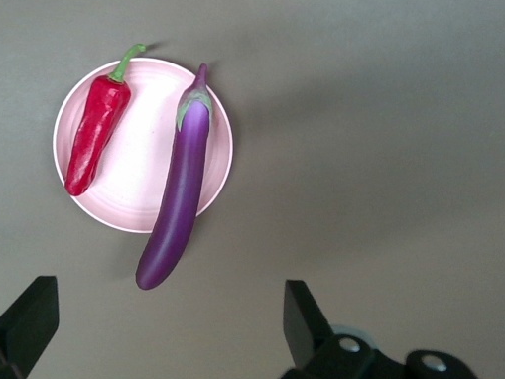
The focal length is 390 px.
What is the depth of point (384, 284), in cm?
50.4
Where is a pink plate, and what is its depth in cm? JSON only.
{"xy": [124, 196], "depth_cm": 45.7}
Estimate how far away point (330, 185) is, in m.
0.470
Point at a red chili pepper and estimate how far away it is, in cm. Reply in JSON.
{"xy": [110, 94], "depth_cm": 39.5}
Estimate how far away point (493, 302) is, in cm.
51.7
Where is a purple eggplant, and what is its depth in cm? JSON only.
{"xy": [170, 235], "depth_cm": 40.8}
